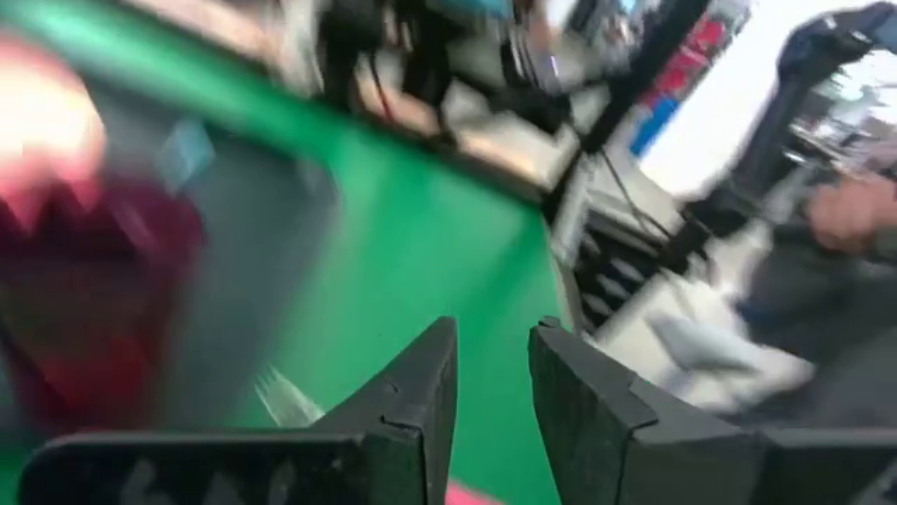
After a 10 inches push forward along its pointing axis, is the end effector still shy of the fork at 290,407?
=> No
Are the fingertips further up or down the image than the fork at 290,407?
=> Up
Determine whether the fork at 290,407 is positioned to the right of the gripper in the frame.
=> No
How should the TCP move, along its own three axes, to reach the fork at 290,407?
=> Left 4.5 inches, down 5.3 inches, forward 5.6 inches
